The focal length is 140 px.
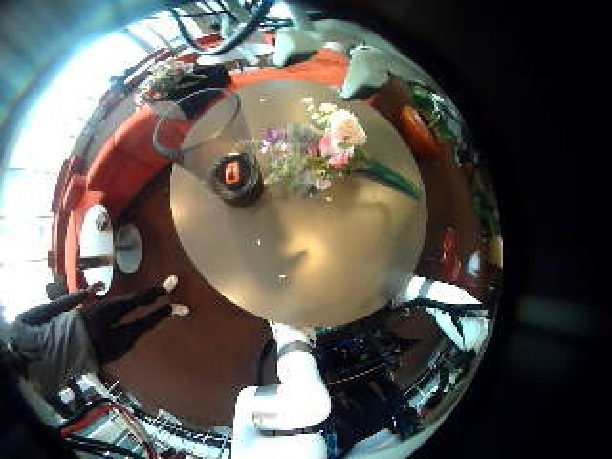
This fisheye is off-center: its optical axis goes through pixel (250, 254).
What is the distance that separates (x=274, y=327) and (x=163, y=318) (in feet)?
3.294

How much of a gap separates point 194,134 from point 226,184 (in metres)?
0.096

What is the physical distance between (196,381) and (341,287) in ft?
6.630

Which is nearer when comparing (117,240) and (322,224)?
(322,224)

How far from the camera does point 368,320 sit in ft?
1.229

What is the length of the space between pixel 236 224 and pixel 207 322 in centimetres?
119.8

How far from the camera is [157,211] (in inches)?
51.38

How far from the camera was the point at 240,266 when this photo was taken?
14.86 inches

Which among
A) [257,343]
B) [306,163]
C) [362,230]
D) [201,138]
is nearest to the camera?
[201,138]

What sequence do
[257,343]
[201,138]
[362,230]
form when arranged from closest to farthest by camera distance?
1. [201,138]
2. [362,230]
3. [257,343]

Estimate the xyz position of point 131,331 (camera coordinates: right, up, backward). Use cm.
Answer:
(-76.8, -50.6, -69.0)

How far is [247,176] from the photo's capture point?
0.228 meters

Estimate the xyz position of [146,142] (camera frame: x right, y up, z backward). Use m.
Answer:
(-0.831, 0.915, -0.799)

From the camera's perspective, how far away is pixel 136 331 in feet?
2.393

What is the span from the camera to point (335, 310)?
0.338 metres

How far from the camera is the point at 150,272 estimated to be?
135.5 centimetres

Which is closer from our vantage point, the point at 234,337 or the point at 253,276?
the point at 253,276

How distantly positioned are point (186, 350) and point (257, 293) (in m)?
1.538

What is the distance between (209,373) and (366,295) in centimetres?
176.2

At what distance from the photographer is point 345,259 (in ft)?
1.073

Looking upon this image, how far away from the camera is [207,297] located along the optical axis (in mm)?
1242

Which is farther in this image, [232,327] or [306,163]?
[232,327]

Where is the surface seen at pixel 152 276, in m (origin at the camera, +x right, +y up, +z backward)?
(-1.038, -0.235, -1.353)
